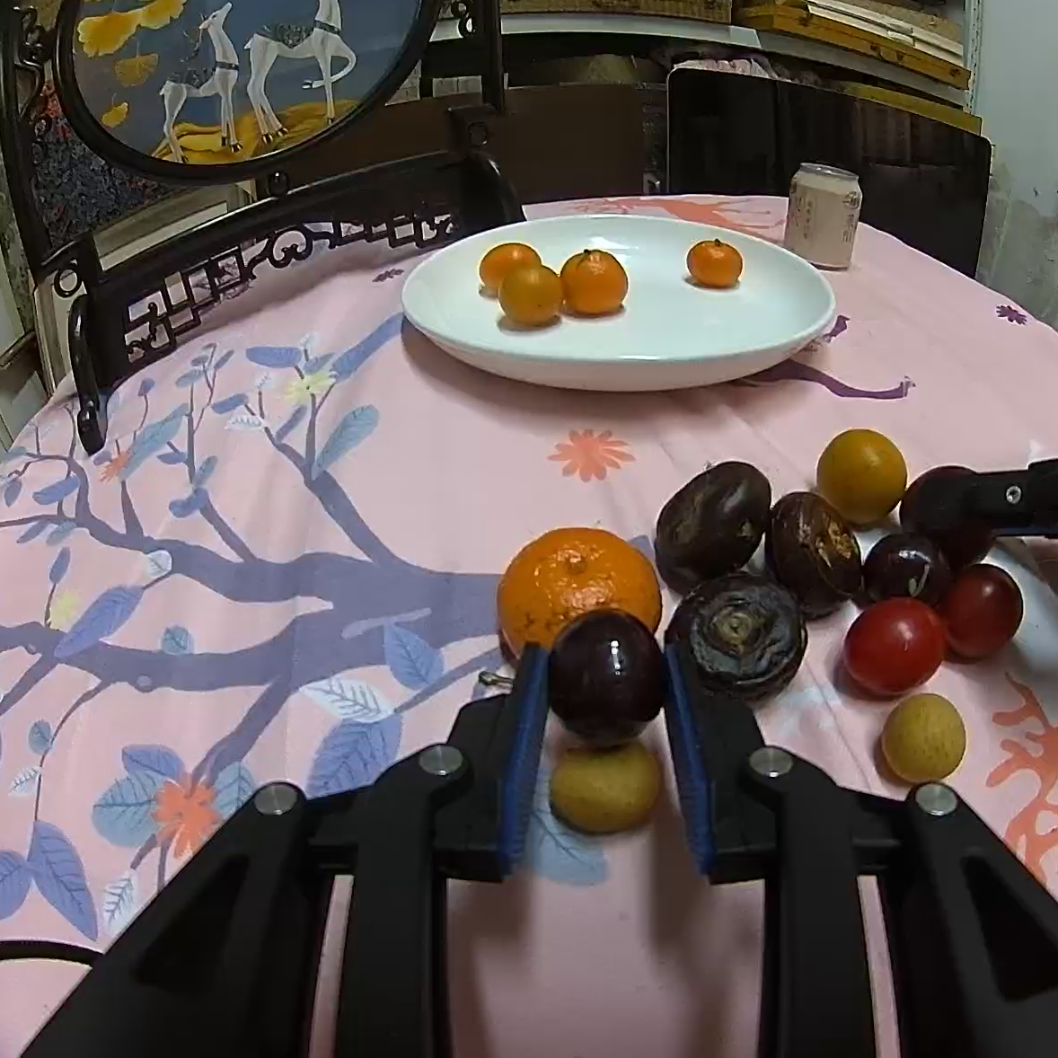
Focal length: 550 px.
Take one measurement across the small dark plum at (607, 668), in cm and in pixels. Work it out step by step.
True span ≈ 3.1 cm
Endpoints: (607, 609), (607, 745)
Span in the image = 745 - 609 = 136 px
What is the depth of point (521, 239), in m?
0.38
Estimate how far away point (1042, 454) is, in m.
0.24
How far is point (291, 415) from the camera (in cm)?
25.1
